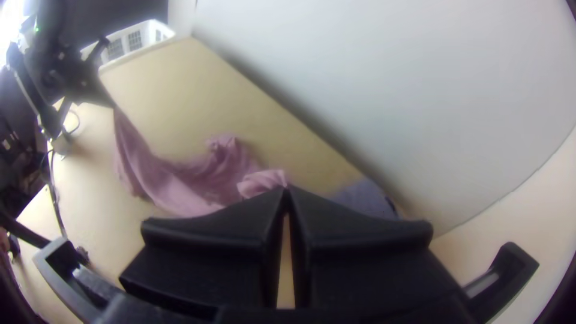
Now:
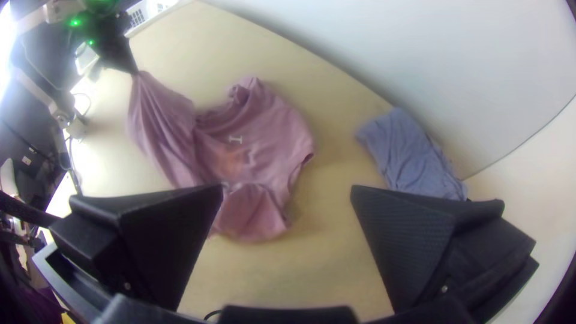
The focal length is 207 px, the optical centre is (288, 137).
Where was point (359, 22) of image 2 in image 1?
[343, 88]
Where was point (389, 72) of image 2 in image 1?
[365, 139]
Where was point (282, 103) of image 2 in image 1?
[257, 167]
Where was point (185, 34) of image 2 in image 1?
[175, 74]
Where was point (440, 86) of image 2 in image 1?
[413, 155]
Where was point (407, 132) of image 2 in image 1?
[372, 203]
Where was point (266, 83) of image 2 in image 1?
[244, 144]
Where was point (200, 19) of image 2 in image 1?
[192, 61]
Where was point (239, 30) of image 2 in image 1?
[227, 82]
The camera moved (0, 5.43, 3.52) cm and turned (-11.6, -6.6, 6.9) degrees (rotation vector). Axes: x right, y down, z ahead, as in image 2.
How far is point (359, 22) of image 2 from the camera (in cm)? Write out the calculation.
Match in image 1: (343, 88)
Lens distortion: too large to triangulate
Depth ≈ 59.5 cm
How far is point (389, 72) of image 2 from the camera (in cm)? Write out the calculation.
Match in image 1: (365, 139)
Lens distortion: too large to triangulate
Depth ≈ 66.1 cm
